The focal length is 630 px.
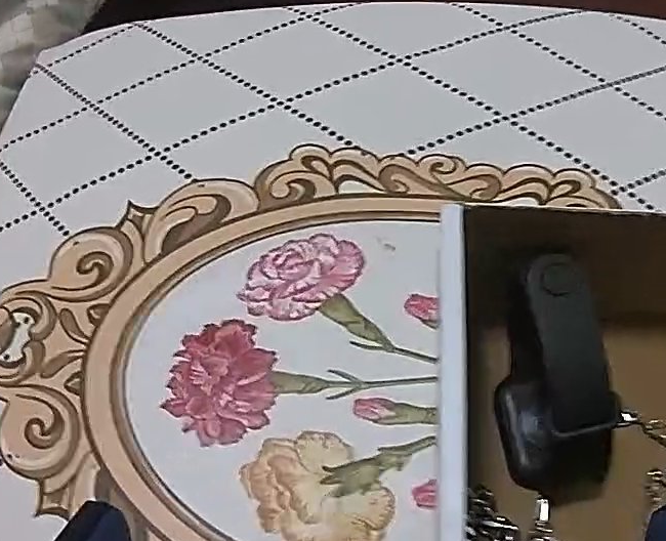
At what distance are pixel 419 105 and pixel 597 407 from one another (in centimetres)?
17.4

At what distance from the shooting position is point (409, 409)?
0.217 m

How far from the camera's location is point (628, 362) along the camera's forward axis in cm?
21.3

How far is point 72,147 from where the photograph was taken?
0.302 m

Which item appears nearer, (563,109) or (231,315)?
(231,315)

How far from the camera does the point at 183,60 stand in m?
0.324

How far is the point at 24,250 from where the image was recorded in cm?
27.2

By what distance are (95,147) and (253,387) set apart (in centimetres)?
15.8

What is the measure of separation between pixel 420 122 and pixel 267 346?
4.93 inches

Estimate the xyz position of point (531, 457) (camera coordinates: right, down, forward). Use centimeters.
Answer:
(6.3, 5.9, 18.7)

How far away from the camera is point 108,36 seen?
1.136 ft

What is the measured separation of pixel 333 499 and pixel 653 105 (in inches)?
9.38

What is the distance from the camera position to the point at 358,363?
22.7 centimetres

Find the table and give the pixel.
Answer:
(483, 89)

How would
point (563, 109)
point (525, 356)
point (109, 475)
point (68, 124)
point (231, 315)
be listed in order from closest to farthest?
1. point (525, 356)
2. point (109, 475)
3. point (231, 315)
4. point (563, 109)
5. point (68, 124)

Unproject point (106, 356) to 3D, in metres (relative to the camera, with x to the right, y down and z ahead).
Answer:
(-0.092, 0.033, 0.240)

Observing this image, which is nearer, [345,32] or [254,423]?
[254,423]

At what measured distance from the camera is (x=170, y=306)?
248 millimetres
